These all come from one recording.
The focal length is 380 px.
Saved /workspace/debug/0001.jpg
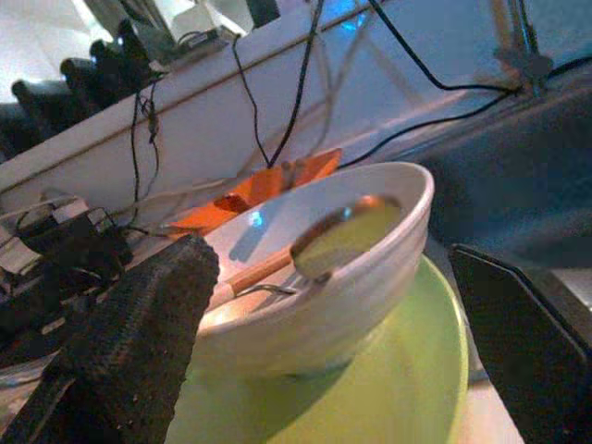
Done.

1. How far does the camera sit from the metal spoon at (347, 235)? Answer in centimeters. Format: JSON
{"result_cm": 20.7}
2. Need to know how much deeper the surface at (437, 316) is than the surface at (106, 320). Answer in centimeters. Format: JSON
{"result_cm": 9.4}
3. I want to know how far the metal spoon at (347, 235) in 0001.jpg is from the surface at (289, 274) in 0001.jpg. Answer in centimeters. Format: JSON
{"result_cm": 3.9}
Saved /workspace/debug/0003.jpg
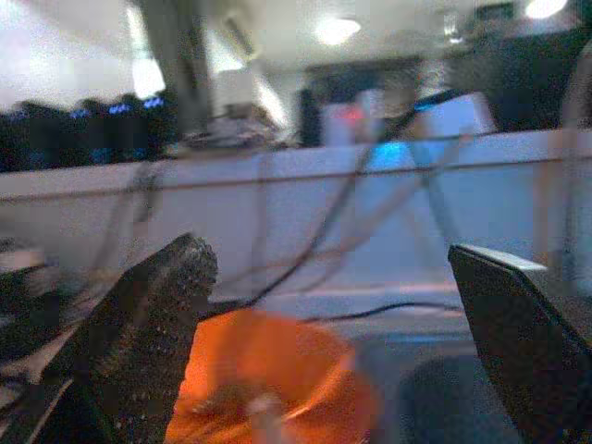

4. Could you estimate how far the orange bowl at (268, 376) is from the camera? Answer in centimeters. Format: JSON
{"result_cm": 36.1}
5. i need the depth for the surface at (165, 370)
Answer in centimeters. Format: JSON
{"result_cm": 7.4}
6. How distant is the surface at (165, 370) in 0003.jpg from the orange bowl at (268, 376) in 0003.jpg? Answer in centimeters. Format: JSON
{"result_cm": 31.1}
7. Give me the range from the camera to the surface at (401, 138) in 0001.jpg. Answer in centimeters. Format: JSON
{"result_cm": 56.4}
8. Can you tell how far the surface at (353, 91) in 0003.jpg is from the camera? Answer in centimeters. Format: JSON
{"result_cm": 52.1}
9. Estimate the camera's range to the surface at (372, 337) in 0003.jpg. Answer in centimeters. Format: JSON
{"result_cm": 45.6}
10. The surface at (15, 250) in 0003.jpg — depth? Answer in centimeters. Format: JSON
{"result_cm": 51.2}
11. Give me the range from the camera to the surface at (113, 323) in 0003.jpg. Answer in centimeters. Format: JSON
{"result_cm": 6.5}
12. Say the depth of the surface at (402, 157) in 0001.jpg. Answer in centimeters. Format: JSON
{"result_cm": 49.9}
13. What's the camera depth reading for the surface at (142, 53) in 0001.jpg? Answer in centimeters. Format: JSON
{"result_cm": 59.7}
